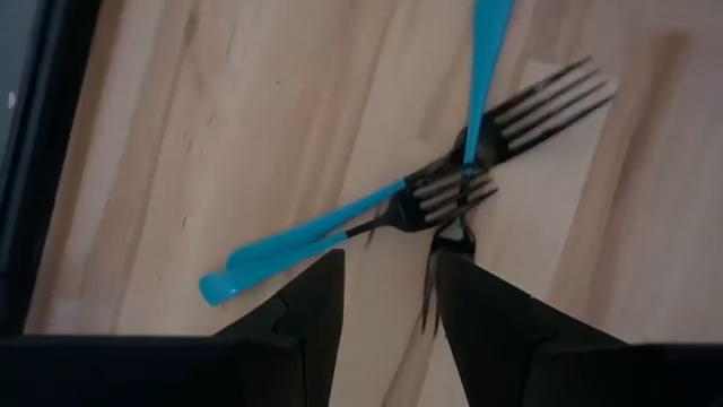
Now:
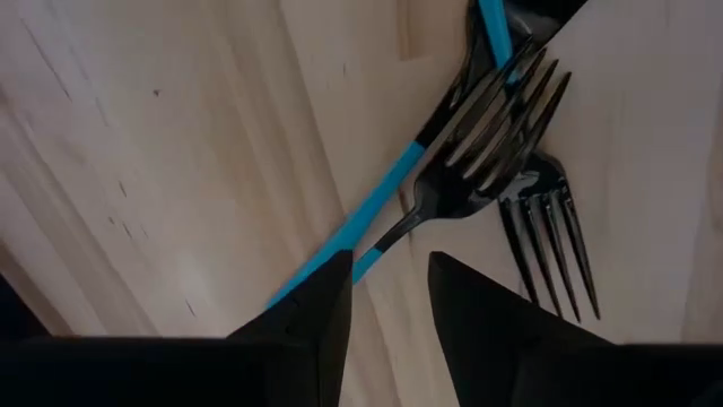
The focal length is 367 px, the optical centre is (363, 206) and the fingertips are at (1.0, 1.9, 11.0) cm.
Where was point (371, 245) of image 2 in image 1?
[343, 230]
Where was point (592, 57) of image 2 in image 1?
[510, 187]
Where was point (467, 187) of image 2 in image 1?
[421, 213]
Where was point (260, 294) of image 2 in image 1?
[243, 234]
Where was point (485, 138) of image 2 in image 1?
[441, 190]
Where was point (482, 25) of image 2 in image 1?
[464, 141]
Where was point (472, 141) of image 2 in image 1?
[434, 188]
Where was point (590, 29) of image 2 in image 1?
[513, 173]
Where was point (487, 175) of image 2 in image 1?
[435, 211]
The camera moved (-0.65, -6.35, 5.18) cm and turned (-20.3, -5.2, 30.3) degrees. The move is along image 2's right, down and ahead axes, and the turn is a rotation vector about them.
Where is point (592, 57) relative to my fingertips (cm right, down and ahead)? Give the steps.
In image 1: (510, 187)
Lens distortion: small
Corrected for the turn = (510, 187) rotated by (20.3, 5.2, -30.3) degrees = (498, -47)
Disparity in y = -47 - 57 = -104 px
Pixels from centre = -47 - 206 = -253 px
Depth = (focal length * move down - pixels from centre * move ahead) / disparity = (367 * (-6.35) - (-253) * 5.18) / (-104) = (-2330.45 - (-1310.54)) / (-104) = -1019.91 / (-104) = 9.8 cm
Right of the camera = (x - centre x) * depth / focal length = (592 - 363) * 9.8 / 367 = 6.1 cm
Down from the camera = (y - centre y) * depth / focal length = (57 - 206) * 9.8 / 367 = -4.0 cm
From the fingertips = (right, down, depth) - fingertips = (6.1, -4.0, 9.8) - (1.0, 1.9, 11.0) = (5.1, -5.9, -1.2) cm
Would the fingertips close on that exact spot? no
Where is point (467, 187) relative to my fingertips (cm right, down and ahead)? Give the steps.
In image 1: (421, 213)
Lens distortion: small
Corrected for the turn = (421, 213) rotated by (20.3, 5.2, -30.3) degrees = (419, 40)
Disparity in y = 40 - 187 = -147 px
Pixels from centre = 40 - 206 = -166 px
Depth = (focal length * move down - pixels from centre * move ahead) / disparity = (367 * (-6.35) - (-166) * 5.18) / (-147) = (-2330.45 - (-859.88)) / (-147) = -1470.57 / (-147) = 10.0 cm
Right of the camera = (x - centre x) * depth / focal length = (467 - 363) * 10.0 / 367 = 2.8 cm
Down from the camera = (y - centre y) * depth / focal length = (187 - 206) * 10.0 / 367 = -0.5 cm
From the fingertips = (right, down, depth) - fingertips = (2.8, -0.5, 10.0) - (1.0, 1.9, 11.0) = (1.8, -2.4, -1.0) cm
Would the fingertips close on that exact spot? no
